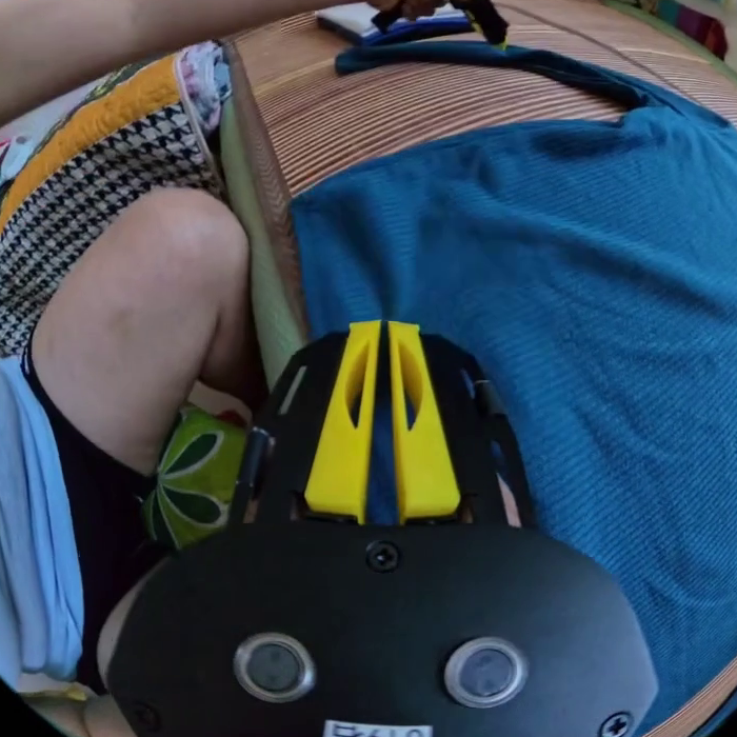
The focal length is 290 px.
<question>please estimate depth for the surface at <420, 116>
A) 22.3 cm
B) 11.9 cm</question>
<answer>A)</answer>
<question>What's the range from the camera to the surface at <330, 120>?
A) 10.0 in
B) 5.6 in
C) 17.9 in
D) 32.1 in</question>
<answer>A)</answer>
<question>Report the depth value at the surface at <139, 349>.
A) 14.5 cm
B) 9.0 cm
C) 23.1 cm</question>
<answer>C)</answer>
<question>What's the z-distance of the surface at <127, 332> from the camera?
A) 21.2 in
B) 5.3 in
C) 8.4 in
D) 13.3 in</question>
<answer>C)</answer>
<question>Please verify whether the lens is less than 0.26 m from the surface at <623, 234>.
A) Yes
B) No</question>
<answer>A)</answer>
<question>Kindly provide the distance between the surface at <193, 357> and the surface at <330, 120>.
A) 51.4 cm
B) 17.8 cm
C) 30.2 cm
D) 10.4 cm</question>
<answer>C)</answer>
